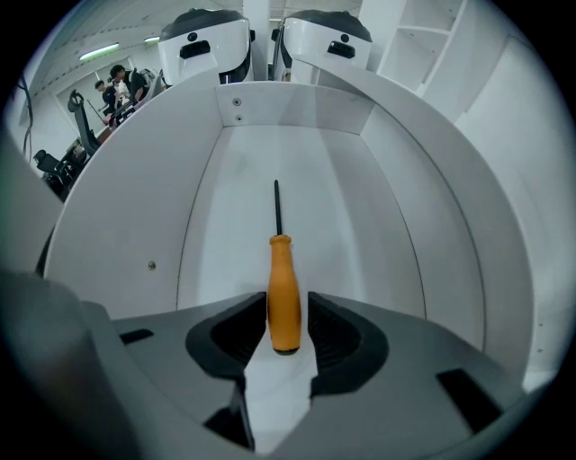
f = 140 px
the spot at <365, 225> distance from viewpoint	6.0 inches
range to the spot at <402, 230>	6.2 inches
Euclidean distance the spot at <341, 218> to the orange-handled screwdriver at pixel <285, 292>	4.1 inches
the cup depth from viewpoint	no cup in view
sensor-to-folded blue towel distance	not found
